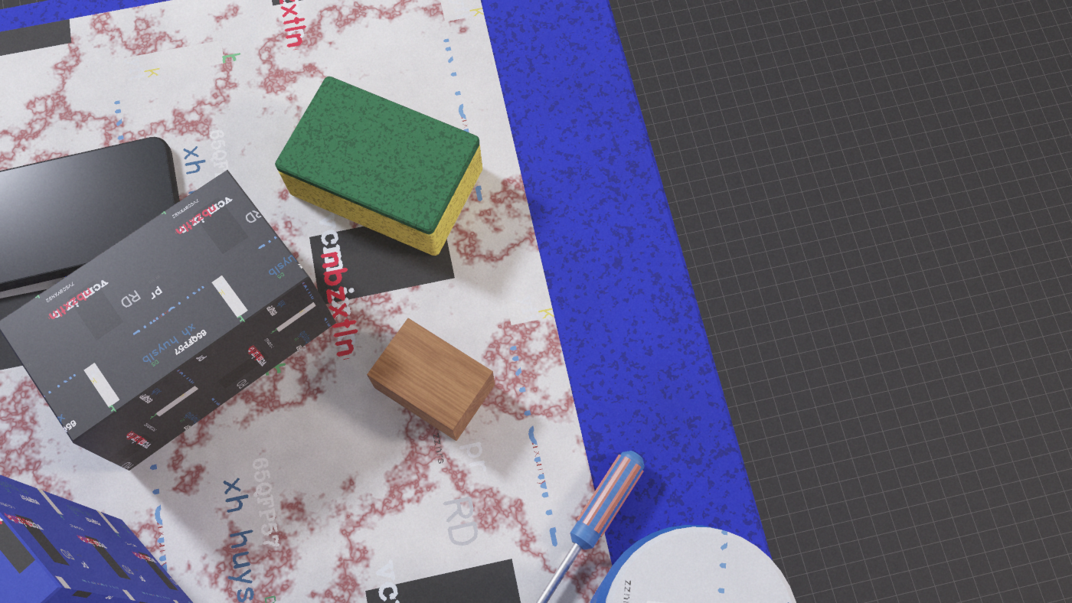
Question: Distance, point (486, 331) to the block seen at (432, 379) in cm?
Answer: 5.0 centimetres

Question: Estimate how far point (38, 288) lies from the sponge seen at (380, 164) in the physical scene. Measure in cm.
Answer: 20.0 centimetres

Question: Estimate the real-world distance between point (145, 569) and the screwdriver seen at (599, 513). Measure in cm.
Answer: 21.5 centimetres

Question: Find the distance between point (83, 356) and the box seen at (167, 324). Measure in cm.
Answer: 4.0 centimetres

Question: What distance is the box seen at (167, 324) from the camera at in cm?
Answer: 50.4 centimetres

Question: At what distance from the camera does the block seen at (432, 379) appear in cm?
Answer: 54.1 centimetres

